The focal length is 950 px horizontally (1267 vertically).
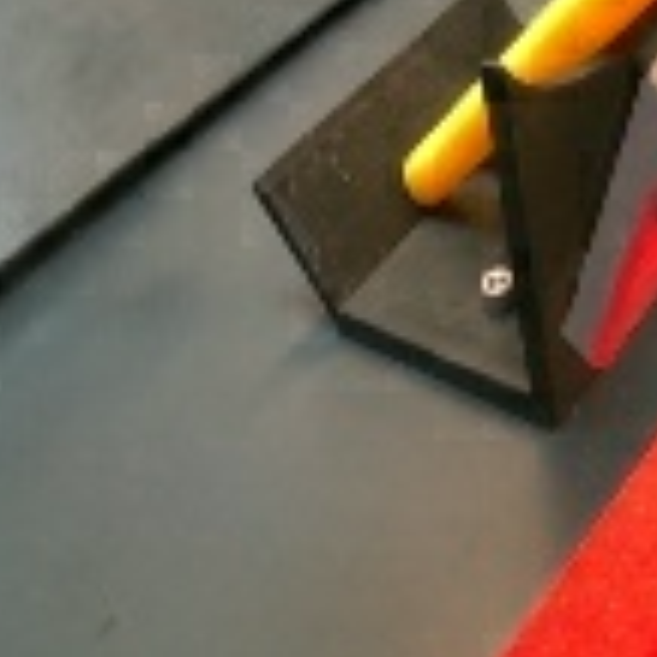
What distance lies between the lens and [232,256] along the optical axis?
13.52 inches

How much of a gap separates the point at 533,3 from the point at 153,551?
26.2 centimetres

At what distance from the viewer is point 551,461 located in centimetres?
23.2

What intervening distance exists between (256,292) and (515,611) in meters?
0.143

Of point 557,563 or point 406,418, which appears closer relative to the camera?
point 557,563

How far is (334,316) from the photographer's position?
0.290 meters

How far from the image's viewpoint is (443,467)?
24.1 centimetres

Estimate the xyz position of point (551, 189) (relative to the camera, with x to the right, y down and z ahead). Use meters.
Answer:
(0.052, -0.024, 0.219)

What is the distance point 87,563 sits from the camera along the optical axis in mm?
256

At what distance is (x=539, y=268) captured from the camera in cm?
22.1

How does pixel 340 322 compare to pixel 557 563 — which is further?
pixel 340 322

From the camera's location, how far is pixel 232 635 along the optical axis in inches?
8.84

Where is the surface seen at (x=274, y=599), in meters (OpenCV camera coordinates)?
(-0.013, 0.048, 0.229)

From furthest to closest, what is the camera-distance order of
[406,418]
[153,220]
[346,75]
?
[346,75]
[153,220]
[406,418]

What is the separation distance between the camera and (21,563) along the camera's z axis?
26.4 cm

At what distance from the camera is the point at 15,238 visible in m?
0.373

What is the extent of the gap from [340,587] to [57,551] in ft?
0.283

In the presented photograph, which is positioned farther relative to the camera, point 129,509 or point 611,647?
point 129,509

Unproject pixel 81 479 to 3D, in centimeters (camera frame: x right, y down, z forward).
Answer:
(-7.3, 3.3, 28.2)

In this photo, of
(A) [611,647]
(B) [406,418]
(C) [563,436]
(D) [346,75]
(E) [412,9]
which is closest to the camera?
(A) [611,647]

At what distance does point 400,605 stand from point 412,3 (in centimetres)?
29.3

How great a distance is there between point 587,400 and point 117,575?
126 millimetres

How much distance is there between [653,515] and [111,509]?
0.547 feet
